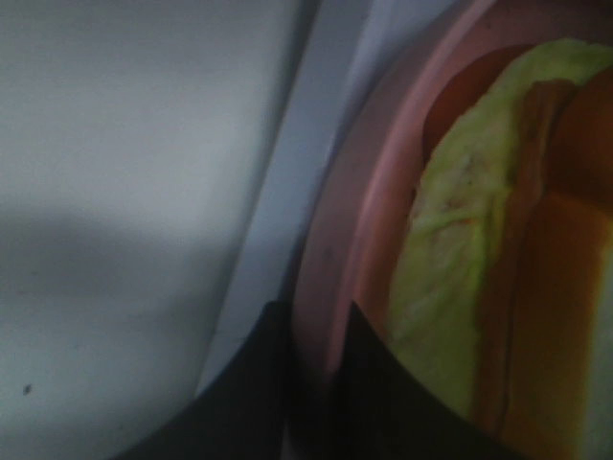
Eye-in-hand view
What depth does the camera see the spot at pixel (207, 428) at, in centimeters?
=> Close to 6.6 centimeters.
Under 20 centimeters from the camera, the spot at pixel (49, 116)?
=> Yes
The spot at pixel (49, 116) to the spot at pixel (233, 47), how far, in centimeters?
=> My estimate is 6.0 centimeters.
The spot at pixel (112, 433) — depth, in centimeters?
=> 15.5 centimeters from the camera.
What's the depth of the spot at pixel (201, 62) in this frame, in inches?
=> The camera is 6.1 inches from the spot at pixel (201, 62).
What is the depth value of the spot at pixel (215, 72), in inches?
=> It's about 6.2 inches away.
